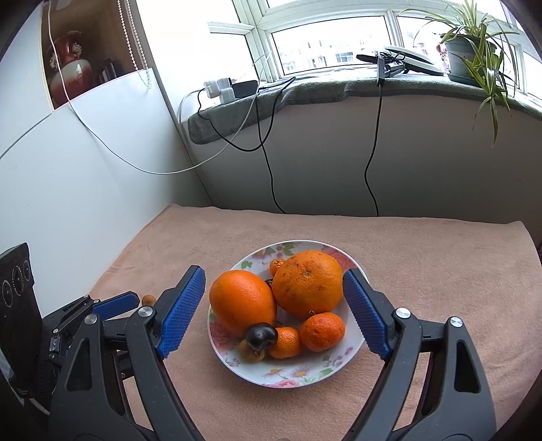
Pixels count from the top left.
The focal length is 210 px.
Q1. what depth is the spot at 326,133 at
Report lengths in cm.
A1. ~37.6 centimetres

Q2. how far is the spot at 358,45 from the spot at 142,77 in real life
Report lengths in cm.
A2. ~103.4 centimetres

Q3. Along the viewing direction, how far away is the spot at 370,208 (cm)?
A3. ~43.5 centimetres

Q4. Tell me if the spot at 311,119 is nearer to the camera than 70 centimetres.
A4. yes

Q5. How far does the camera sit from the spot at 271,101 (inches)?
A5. ~15.1 inches

